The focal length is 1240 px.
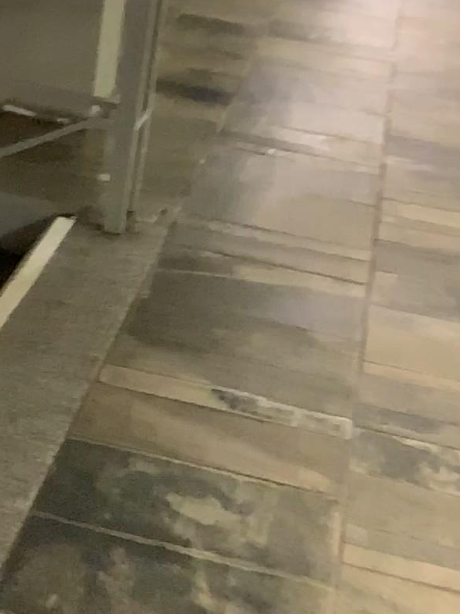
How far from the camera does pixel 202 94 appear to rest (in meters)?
4.75

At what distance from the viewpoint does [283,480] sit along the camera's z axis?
2.56 m

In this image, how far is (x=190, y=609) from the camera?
217cm

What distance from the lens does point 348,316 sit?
325 centimetres

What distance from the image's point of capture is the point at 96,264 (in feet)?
10.8

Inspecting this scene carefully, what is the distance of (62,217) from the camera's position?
3524 mm

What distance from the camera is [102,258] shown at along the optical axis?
3.34 m

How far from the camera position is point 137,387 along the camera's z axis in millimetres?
2778
